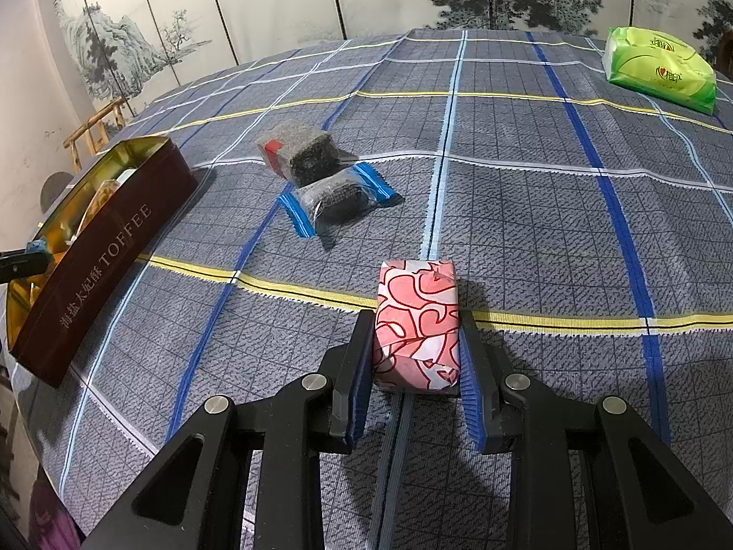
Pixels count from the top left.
Tell me how wide the pink-patterned snack at column 416, row 344 is. Report lengths in m.
=> 0.029 meters
What's the z-distance of the pink-patterned snack at column 416, row 344 from the camera? Report lengths in m.
=> 0.105 meters
how far the green pack at column 646, row 60 from the pink-patterned snack at column 416, row 344
Report lengths in m.
=> 0.350 meters
